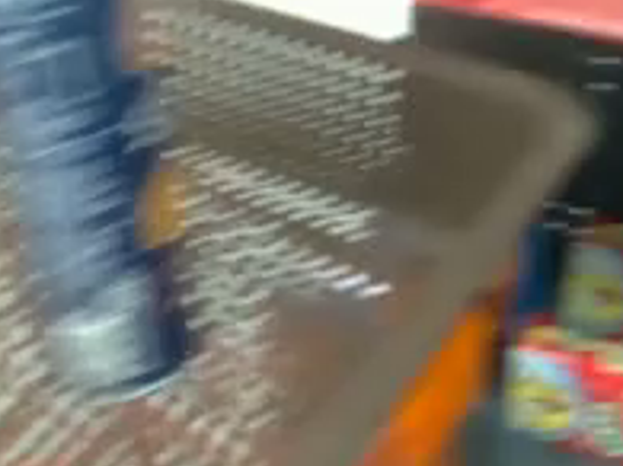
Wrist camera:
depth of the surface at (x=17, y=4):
0.311 meters.
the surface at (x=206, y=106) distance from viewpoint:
0.543 meters.
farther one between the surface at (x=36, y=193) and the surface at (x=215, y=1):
The surface at (x=215, y=1).
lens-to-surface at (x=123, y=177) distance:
0.361 meters.
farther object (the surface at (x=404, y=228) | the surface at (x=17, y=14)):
The surface at (x=404, y=228).
